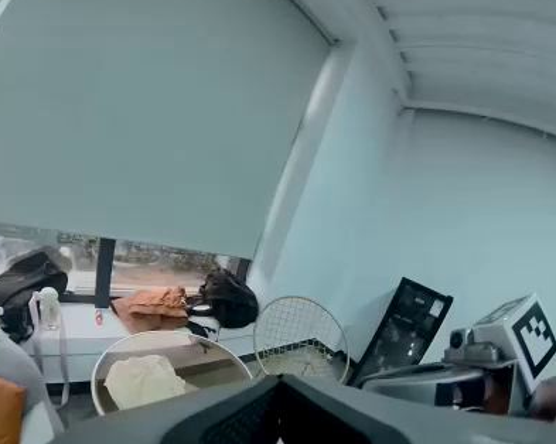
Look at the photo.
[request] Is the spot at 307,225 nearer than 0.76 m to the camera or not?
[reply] nope
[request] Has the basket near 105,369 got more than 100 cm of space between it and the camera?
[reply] nope
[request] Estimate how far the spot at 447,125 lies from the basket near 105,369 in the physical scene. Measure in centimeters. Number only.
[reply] 306.3
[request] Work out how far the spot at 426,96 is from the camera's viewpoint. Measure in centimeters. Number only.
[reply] 192.1
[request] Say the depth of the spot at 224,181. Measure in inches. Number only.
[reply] 48.7
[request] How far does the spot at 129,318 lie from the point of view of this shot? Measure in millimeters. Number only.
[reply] 864
